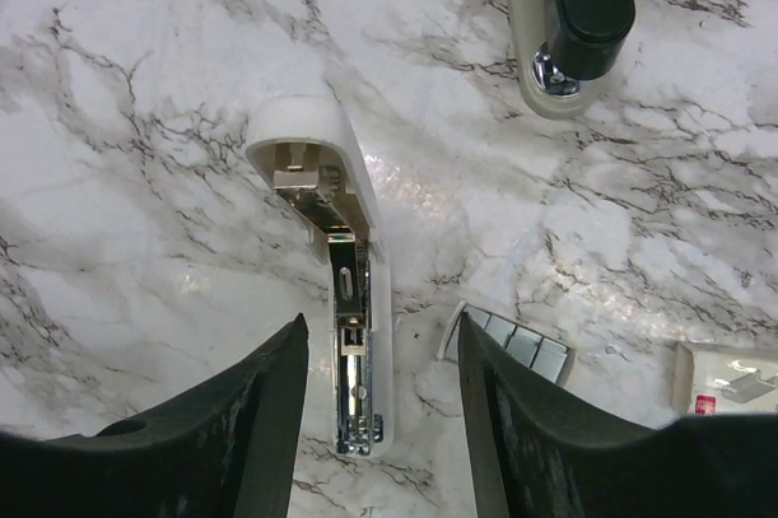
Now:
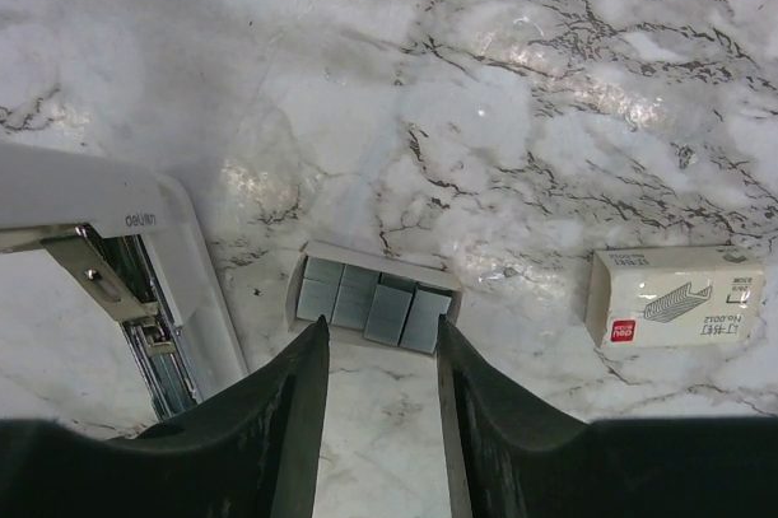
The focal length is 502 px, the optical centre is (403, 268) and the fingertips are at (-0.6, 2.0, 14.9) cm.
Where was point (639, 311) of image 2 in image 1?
[718, 389]
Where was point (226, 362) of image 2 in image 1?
[384, 387]
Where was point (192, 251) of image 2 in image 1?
[384, 291]
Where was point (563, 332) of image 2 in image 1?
[651, 411]
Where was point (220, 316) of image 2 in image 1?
[390, 346]
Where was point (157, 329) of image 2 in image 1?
[354, 333]
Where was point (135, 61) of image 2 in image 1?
[382, 168]
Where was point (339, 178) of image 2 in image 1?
[493, 259]
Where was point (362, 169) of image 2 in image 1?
[510, 255]
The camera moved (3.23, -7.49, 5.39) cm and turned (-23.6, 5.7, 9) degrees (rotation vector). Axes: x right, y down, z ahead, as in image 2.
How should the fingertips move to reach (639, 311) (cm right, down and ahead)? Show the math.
In image 1: (718, 389)
Lens distortion: small
Corrected for the turn = (718, 389) rotated by (23.6, -5.7, -9) degrees = (652, 134)
Parallax in y = 134 − 311 = -177 px
Pixels from centre = 134 − 268 = -134 px
Depth = (focal length × move down − pixels from centre × move ahead) / parallax = (502 × (-7.49) − (-134) × 5.39) / (-177) = (-3759.98 − (-722.26)) / (-177) = -3037.72 / (-177) = 17.2 cm
Right of the camera = (x − centre x) × depth / focal length = (639 − 403) × 17.2 / 502 = 8.1 cm
Down from the camera = (y − centre y) × depth / focal length = (311 − 268) × 17.2 / 502 = 1.5 cm
From the fingertips = (right, down, depth) − fingertips = (8.1, 1.5, 17.2) − (-0.6, 2.0, 14.9) = (8.7, -0.5, 2.3) cm
Would closing now pinch that exact spot? no
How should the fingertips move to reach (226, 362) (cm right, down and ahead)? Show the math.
In image 1: (384, 387)
Lens distortion: small
Corrected for the turn = (384, 387) rotated by (23.6, -5.7, -9) degrees = (336, 183)
Parallax in y = 183 − 362 = -179 px
Pixels from centre = 183 − 268 = -85 px
Depth = (focal length × move down − pixels from centre × move ahead) / parallax = (502 × (-7.49) − (-85) × 5.39) / (-179) = (-3759.98 − (-458.15)) / (-179) = -3301.83 / (-179) = 18.4 cm
Right of the camera = (x − centre x) × depth / focal length = (226 − 403) × 18.4 / 502 = -6.5 cm
Down from the camera = (y − centre y) × depth / focal length = (362 − 268) × 18.4 / 502 = 3.4 cm
From the fingertips = (right, down, depth) − fingertips = (-6.5, 3.4, 18.4) − (-0.6, 2.0, 14.9) = (-5.9, 1.4, 3.5) cm
Would closing now pinch that exact spot? no
